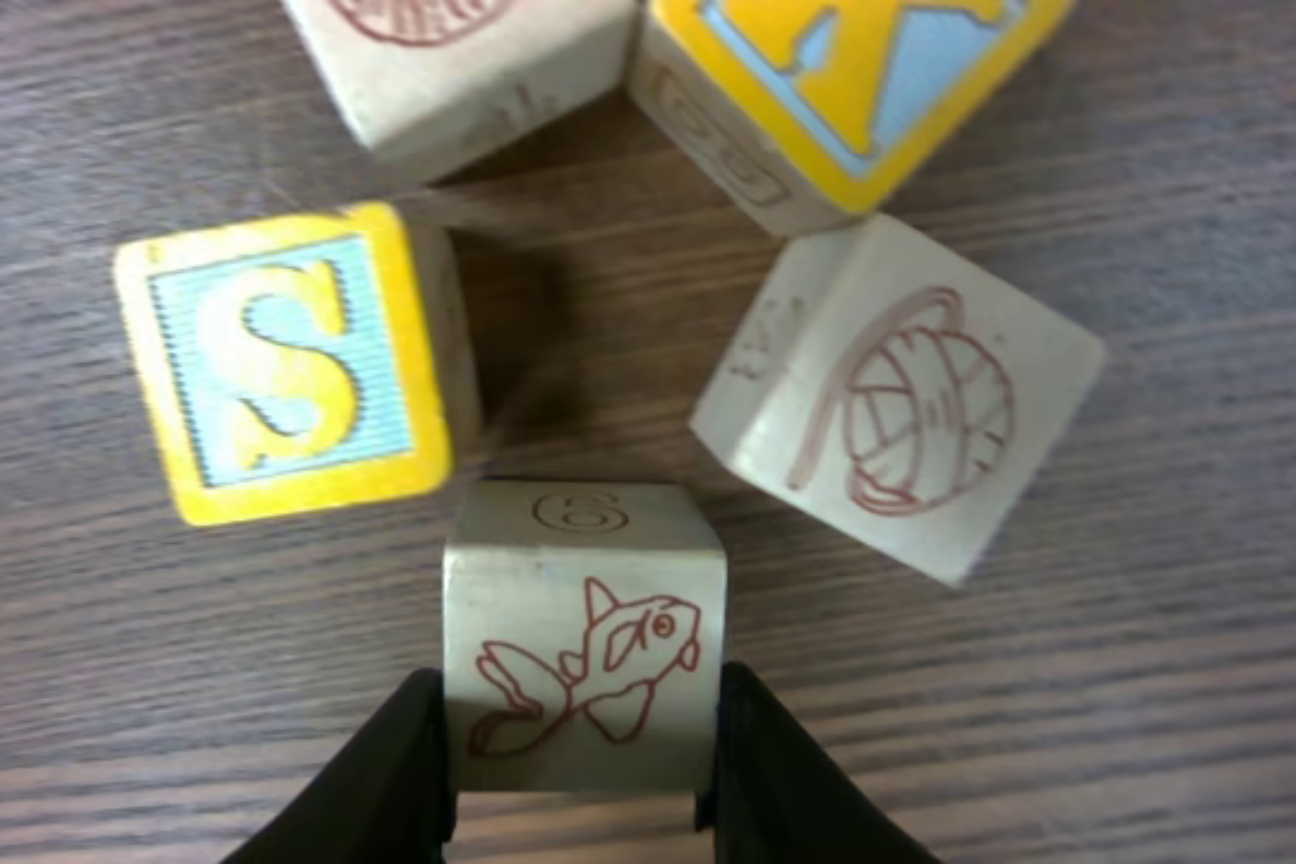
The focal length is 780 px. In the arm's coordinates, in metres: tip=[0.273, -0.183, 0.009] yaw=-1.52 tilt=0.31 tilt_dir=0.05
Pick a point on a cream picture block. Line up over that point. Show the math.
Cream picture block: at (584, 565)
Spot straight below the gripper: (575, 710)
Error right in the picture ~ 0.001 m
Error up in the picture ~ 0.022 m
Picture right, in the arm's axes = (cos(yaw), sin(yaw)) = (cos(-1.52), sin(-1.52)) = (0.051, -0.999)
Picture up, in the arm's axes = (-sin(yaw), cos(yaw)) = (0.999, 0.051)
Move = error right * picture right + error up * picture up = 0.001 * (0.051, -0.999) + 0.022 * (0.999, 0.051) = (0.022, 0.000) m
Goal = tip + move = (0.273, -0.183) + (0.022, 0.000) = (0.295, -0.183) m
Length of the move = sqrt(0.022**2 + 0.000**2) = 0.022 m
Lined up before moving (within 0.02 m)? 0.022 >= 0.02, so no
